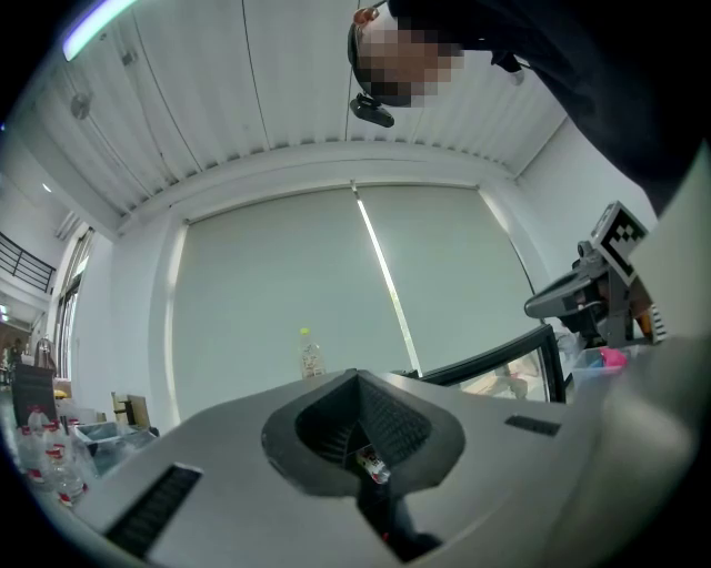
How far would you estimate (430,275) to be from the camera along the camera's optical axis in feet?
4.244

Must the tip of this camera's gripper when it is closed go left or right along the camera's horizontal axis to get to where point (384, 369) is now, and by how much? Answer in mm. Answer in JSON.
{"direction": "right", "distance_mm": 181}

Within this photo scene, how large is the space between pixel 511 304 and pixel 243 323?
2.327 metres

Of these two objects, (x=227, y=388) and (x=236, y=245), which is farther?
(x=236, y=245)

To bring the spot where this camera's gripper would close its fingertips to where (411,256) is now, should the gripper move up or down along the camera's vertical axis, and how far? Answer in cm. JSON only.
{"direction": "up", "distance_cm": 28.3}

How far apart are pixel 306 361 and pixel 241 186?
1720 millimetres

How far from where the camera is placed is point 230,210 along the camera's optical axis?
1.374 metres

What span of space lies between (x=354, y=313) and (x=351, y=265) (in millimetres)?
364

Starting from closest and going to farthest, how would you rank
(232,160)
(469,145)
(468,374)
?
(468,374) < (232,160) < (469,145)

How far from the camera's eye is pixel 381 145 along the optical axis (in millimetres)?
1464

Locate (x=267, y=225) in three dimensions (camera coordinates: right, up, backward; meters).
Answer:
(-0.786, 0.521, -1.336)

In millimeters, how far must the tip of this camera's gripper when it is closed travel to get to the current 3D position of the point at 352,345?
1015

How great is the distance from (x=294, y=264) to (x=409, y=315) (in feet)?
3.051

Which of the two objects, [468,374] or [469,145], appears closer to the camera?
[468,374]

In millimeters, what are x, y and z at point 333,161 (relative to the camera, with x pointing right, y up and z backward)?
(-217, 1203, -1411)

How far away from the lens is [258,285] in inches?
45.10

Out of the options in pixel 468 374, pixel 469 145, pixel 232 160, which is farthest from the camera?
pixel 469 145

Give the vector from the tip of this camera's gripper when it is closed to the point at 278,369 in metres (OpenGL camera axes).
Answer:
(-0.514, -0.505, -0.855)

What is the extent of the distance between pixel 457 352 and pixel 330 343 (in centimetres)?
93.4

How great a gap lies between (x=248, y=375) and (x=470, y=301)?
70.07 inches

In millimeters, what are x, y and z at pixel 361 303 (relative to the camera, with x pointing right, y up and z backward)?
(38, -134, -1166)

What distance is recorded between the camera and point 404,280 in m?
1.258

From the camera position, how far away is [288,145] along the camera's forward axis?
1.316 metres

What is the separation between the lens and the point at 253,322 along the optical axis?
1.052 meters

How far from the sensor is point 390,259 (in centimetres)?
131.1

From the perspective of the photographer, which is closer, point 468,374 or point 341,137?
point 468,374

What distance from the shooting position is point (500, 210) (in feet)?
5.425
